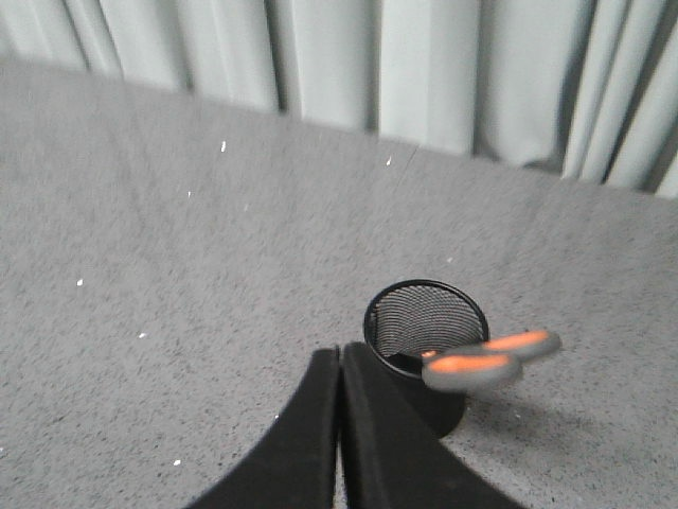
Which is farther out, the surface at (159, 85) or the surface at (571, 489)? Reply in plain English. Comparing how far the surface at (159, 85) and the surface at (571, 489) are from the camera, the farther is the surface at (159, 85).
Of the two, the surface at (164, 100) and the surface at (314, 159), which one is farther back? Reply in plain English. Out of the surface at (164, 100) and the surface at (314, 159), the one further from the camera is the surface at (164, 100).
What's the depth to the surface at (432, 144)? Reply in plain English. Measured from the camera, the surface at (432, 144) is 691 mm away.
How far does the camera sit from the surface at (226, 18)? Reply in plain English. The distance from the camera to the surface at (226, 18) is 675 mm.
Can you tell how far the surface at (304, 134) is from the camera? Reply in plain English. The surface at (304, 134) lies at roughly 711 mm from the camera.
